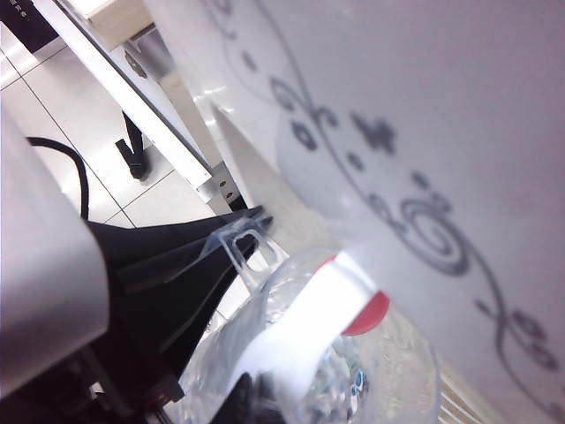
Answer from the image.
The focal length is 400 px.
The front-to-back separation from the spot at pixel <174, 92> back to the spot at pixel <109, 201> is 799mm.
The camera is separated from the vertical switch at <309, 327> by 95mm.
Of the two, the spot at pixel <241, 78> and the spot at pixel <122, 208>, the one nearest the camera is the spot at pixel <241, 78>.
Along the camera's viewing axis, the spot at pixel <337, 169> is 67mm out.
